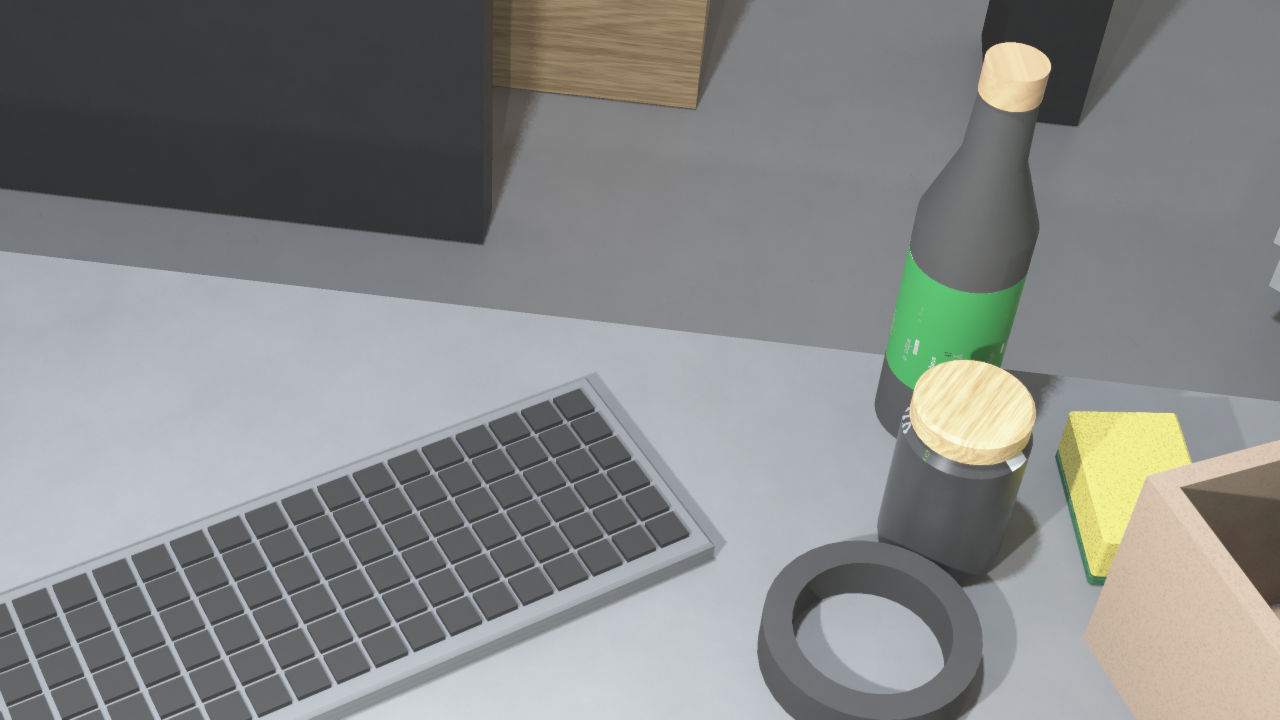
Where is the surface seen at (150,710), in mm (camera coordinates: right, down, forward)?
(-218, 156, 816)

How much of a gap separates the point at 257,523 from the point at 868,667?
302 mm

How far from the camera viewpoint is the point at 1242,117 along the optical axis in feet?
7.352

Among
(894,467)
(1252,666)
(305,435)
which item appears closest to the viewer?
(1252,666)

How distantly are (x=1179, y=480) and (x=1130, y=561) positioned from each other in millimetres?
50

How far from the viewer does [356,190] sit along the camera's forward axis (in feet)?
6.404

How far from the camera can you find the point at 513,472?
0.927 meters

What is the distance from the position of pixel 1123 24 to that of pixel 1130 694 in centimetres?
166.2

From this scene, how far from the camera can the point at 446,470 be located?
923 mm

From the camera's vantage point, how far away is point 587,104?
217.8 cm

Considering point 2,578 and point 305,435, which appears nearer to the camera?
point 2,578

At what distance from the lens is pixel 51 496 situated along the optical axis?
36.09 inches

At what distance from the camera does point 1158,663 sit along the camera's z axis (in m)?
0.834

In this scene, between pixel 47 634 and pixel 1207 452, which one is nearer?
pixel 47 634

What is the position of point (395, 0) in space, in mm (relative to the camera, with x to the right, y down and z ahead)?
(-236, -348, 1776)

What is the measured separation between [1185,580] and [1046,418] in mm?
211

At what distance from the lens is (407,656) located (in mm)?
845
